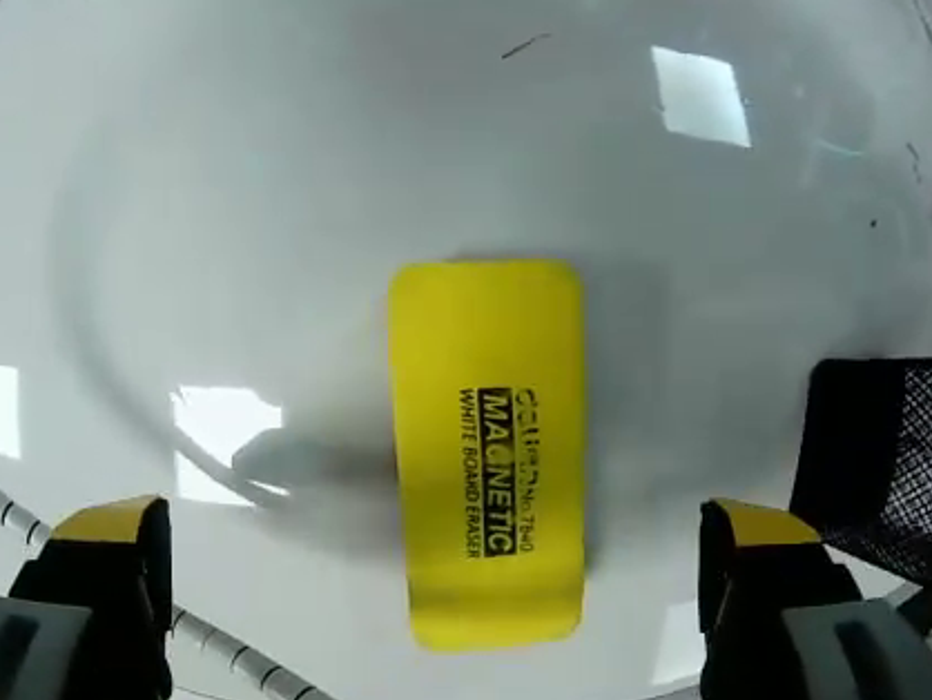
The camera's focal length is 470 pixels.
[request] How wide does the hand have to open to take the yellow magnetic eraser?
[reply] 1.9 inches
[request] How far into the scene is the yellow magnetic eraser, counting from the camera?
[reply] 4.6 inches
